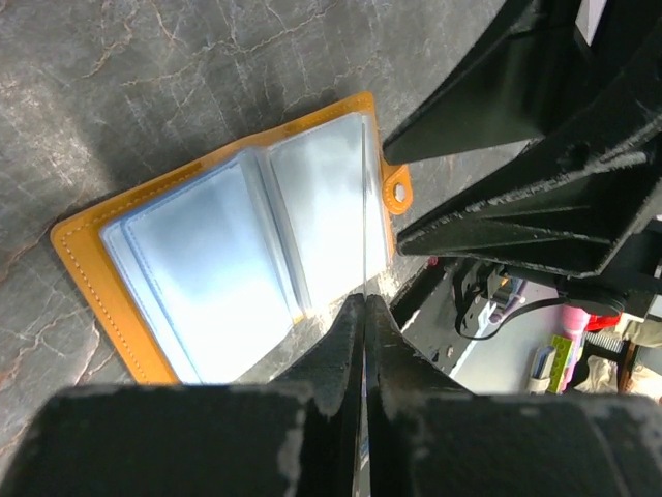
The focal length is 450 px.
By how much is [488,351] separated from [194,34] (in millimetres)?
452

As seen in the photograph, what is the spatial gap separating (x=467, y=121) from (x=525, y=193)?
2.45 inches

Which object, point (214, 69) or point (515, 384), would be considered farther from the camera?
point (515, 384)

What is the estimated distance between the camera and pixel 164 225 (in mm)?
171

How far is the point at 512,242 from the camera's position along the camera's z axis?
6.93 inches

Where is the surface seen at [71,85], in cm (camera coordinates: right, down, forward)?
(-8.1, -5.1, 14.8)

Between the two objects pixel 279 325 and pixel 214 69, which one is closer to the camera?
pixel 214 69

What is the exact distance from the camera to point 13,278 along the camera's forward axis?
0.150 metres

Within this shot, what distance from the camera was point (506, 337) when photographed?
541 millimetres

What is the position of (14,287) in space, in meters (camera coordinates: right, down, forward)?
(-0.100, 0.012, 0.151)

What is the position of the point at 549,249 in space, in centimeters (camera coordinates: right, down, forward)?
(8.8, 0.0, 17.2)

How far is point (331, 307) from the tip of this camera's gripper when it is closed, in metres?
0.124

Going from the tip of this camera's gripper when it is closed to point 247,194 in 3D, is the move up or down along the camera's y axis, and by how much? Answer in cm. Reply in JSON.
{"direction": "up", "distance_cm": 4.2}

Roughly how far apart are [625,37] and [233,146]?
14.9cm

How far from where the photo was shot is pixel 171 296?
17.9cm

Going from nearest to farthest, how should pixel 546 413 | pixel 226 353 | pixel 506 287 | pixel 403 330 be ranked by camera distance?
pixel 546 413 < pixel 226 353 < pixel 403 330 < pixel 506 287

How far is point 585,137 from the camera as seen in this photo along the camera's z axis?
0.123m

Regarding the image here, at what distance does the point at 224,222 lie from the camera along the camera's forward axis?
19.0 centimetres

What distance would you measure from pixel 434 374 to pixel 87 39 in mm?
146

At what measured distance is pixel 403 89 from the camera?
0.898 feet

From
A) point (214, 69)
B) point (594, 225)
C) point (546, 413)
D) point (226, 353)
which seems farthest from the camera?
point (226, 353)

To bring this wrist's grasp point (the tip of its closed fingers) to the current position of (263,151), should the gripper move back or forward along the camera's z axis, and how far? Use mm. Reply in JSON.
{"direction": "forward", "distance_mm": 46}

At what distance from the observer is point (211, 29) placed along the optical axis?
17.6 centimetres

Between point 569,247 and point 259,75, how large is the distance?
0.486ft

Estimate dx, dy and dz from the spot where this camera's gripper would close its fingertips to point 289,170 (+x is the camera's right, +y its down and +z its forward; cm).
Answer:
(-3.0, -5.4, 5.5)
